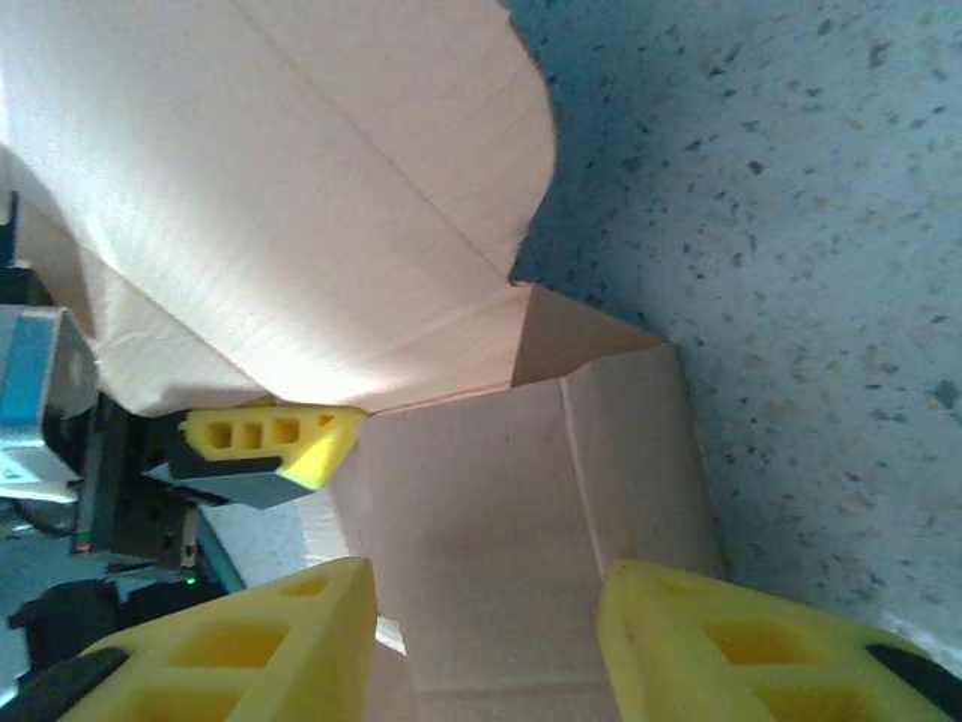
On the wrist cam picture, the paper box @ (492, 504) is away from where the fingers aim, vertically, by 1 cm up.
